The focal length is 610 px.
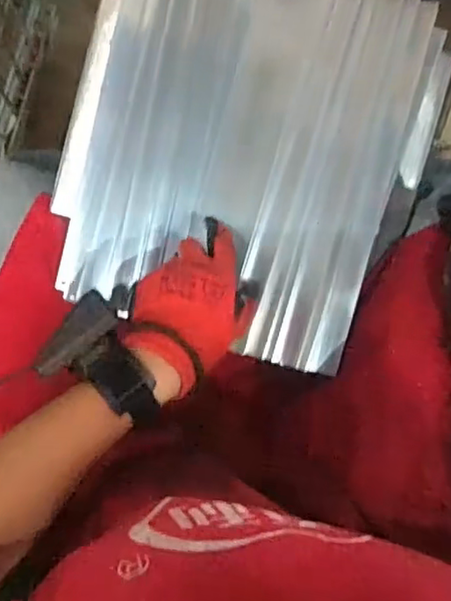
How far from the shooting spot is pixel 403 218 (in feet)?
1.882

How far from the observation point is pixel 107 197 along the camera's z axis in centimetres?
52.9

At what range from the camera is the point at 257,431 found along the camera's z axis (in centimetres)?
53.5

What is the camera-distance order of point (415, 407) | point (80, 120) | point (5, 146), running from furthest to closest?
1. point (5, 146)
2. point (80, 120)
3. point (415, 407)

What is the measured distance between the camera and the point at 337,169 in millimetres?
538

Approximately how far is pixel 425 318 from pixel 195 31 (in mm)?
312

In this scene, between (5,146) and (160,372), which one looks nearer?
(160,372)

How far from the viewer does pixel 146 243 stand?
0.531m

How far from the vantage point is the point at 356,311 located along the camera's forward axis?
1.798ft

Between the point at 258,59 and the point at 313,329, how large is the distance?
0.243m

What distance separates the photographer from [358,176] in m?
0.541

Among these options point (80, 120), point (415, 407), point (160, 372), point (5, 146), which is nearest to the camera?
point (160, 372)

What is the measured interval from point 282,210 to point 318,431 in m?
0.190

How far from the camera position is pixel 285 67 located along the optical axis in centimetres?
54.3

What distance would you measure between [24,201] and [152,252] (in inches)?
5.59

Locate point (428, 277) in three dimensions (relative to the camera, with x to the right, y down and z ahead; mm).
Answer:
(160, -18, 507)

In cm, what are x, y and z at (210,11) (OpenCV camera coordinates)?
(-1.5, -25.2, 53.8)

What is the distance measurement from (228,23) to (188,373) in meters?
0.321

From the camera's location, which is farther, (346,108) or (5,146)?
(5,146)

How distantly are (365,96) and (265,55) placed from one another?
0.094 metres

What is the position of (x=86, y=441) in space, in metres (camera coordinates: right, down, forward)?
(-0.093, 0.094, 0.395)

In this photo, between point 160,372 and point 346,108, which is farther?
point 346,108

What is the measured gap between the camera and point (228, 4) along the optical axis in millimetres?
543
